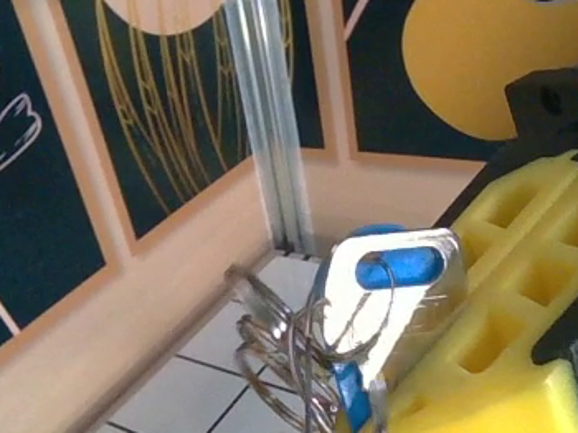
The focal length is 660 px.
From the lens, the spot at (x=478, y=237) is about 12 cm away.
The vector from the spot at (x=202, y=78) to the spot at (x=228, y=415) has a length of 35 cm.
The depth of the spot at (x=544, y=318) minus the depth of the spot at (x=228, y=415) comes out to -48 cm.
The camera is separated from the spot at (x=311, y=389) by 10 cm.
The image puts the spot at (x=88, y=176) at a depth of 58 cm.
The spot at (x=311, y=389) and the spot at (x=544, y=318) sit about 4 cm from each other.
